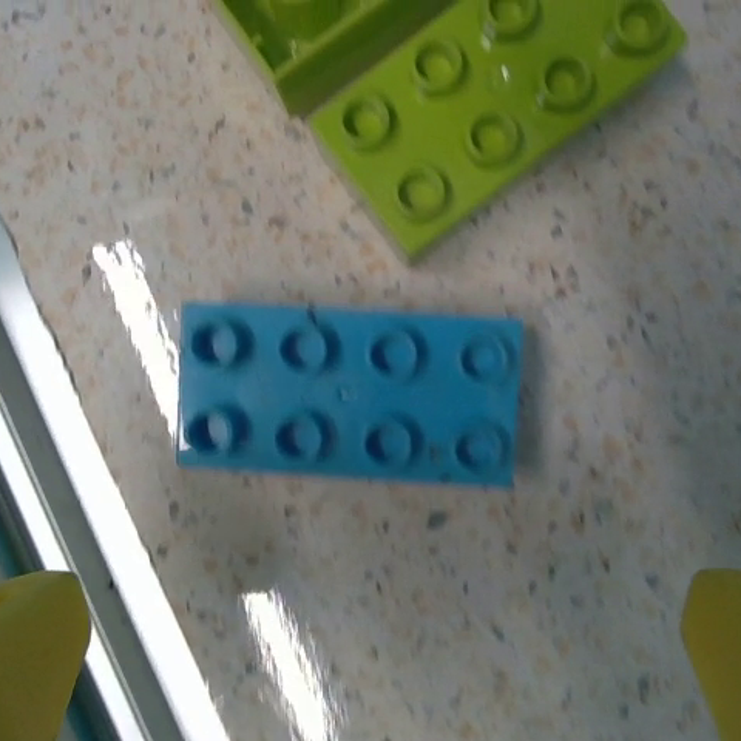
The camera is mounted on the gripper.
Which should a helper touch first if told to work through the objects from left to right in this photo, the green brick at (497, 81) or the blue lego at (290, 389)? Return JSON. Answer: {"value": "the blue lego"}
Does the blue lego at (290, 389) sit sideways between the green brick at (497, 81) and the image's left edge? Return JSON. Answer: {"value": "yes"}
